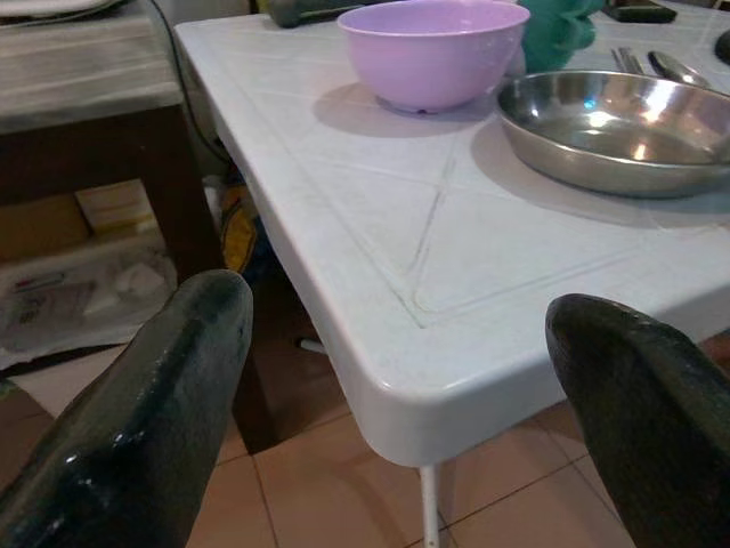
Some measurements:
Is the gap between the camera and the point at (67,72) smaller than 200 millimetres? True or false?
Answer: False.
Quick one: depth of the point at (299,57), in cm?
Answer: Approx. 50.1 centimetres.
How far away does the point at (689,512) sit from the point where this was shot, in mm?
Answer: Approx. 62 millimetres.
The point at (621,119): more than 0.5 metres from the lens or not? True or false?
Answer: False.
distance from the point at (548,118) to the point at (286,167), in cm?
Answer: Approx. 18.6 centimetres.
